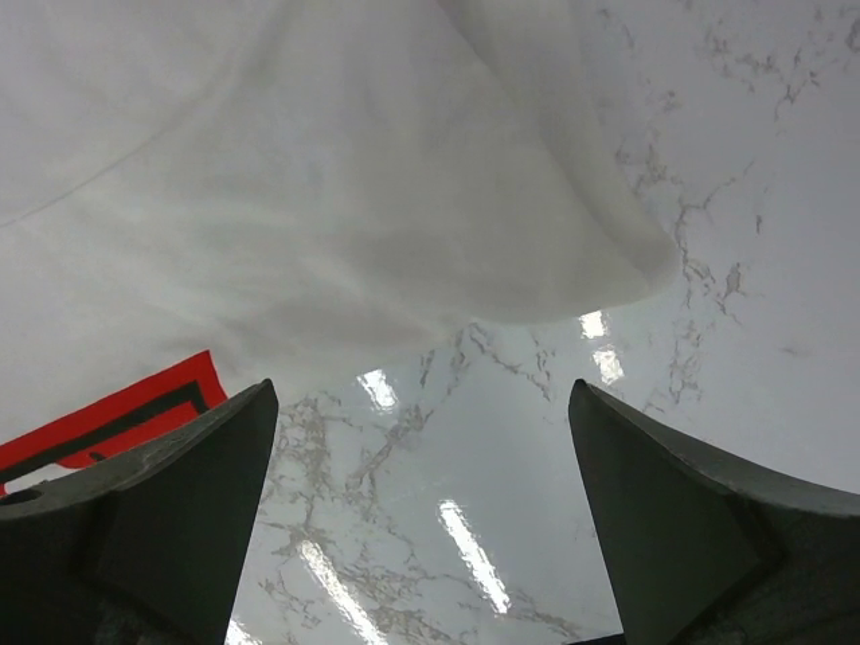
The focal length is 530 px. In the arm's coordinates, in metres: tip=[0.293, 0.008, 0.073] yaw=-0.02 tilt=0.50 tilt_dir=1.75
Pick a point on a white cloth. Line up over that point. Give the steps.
White cloth: at (297, 188)
Going straight down, the gripper lands at: (438, 316)
Gap right in the image ≈ -0.052 m
Gap up in the image ≈ 0.050 m
Image right, in the arm's axes = (cos(yaw), sin(yaw)) = (cos(-0.02), sin(-0.02)) = (1.000, -0.020)
Image up, in the arm's axes = (-sin(yaw), cos(yaw)) = (0.020, 1.000)
Move = gap right * image right + gap up * image up = -0.052 * (1.000, -0.020) + 0.050 * (0.020, 1.000) = (-0.051, 0.051) m
Target = tip + move = (0.293, 0.008) + (-0.051, 0.051) = (0.242, 0.059) m
Length of the move = sqrt((-0.051)^2 + 0.051^2) = 0.072 m
Already lined up (within 0.02 m)? 0.072 >= 0.02, so no
